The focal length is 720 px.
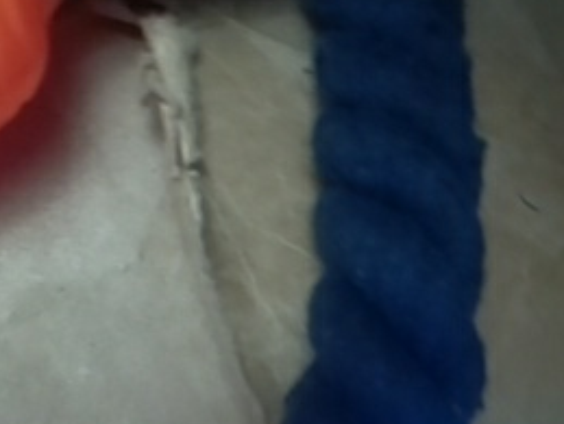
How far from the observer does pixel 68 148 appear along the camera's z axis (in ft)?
0.270

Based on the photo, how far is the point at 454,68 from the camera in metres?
0.086

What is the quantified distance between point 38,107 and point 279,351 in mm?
40

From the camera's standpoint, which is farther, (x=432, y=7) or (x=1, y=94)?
(x=432, y=7)

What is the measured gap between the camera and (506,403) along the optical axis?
0.088 m

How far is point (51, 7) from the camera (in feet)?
0.240

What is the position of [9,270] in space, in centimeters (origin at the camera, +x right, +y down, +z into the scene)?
(-3.0, 0.6, 7.8)

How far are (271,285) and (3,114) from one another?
3.5cm

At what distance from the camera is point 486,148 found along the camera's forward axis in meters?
0.095

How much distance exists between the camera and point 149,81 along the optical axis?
0.086m

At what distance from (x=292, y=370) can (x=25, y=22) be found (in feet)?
0.154

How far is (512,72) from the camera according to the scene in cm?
9.8

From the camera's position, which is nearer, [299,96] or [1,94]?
[1,94]

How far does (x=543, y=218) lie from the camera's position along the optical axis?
9.5cm

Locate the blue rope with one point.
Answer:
(388, 327)

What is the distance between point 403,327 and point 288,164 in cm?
2.5

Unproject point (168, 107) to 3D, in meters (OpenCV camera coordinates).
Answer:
(-0.013, -0.012, 0.085)

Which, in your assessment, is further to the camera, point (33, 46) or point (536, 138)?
point (536, 138)
